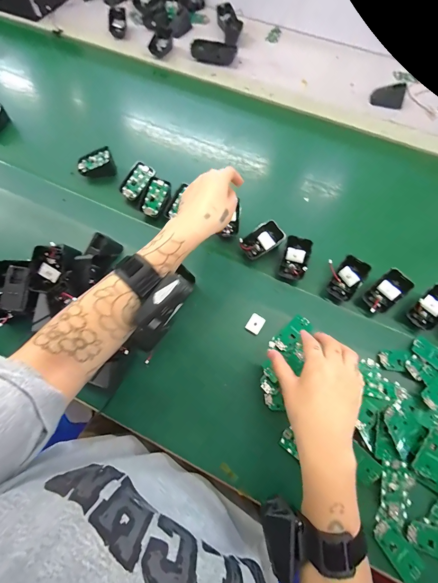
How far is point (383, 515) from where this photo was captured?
0.355 m

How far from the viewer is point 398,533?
34.7 centimetres

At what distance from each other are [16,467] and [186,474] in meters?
0.216

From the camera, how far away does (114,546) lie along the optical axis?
0.648ft

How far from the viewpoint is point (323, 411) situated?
296mm

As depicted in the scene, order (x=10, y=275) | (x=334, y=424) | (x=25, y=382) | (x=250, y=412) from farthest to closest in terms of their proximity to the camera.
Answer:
(x=250, y=412)
(x=10, y=275)
(x=334, y=424)
(x=25, y=382)

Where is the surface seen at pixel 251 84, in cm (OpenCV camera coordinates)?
(7.7, -48.2, 66.6)

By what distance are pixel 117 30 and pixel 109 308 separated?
813 millimetres

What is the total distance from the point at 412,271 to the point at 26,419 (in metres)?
0.715

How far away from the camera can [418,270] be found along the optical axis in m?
0.616

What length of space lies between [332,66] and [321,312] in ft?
2.050

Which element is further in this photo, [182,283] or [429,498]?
[429,498]

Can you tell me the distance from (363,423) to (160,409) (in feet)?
1.057

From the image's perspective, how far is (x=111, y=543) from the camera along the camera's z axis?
0.198 m

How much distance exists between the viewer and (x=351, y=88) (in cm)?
66.6

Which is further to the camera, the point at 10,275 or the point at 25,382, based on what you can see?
the point at 10,275

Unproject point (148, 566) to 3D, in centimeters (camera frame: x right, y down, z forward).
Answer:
(-4.9, 19.1, 19.8)

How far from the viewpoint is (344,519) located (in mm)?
266

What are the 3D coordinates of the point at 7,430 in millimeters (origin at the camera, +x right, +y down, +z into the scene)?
(-162, 107, 219)

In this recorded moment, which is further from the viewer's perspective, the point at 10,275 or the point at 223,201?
the point at 10,275

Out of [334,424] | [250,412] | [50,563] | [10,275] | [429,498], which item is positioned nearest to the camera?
[50,563]

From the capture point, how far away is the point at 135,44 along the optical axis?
75.5 centimetres

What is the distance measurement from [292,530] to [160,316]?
246 millimetres
